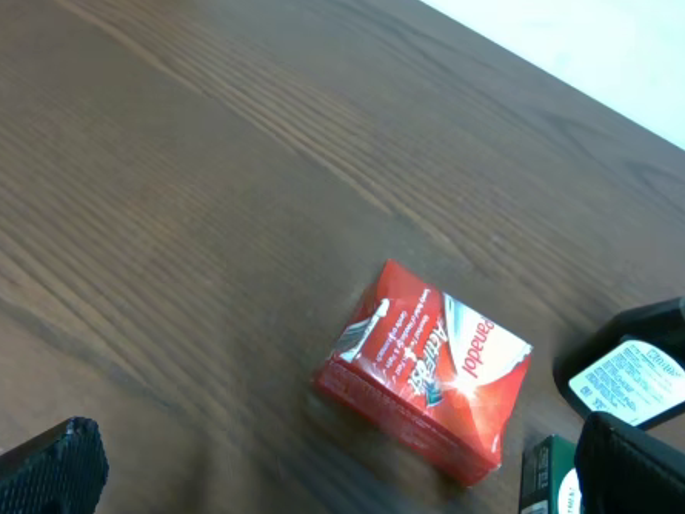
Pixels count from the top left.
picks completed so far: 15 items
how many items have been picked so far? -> 15 items
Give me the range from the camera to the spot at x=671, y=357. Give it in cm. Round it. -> 23
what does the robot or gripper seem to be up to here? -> it seems to be reaching toward some small items on a wooden surface, maybe to pick one up.
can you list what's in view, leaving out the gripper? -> red panadol box, black item with a pale label, green box, wooden surface
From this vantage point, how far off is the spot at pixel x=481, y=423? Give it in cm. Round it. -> 21
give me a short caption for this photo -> a red panadol box sits on dark wood beside a black item and a green box, with gripper fingers at the edges.
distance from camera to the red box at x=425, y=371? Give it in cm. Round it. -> 22
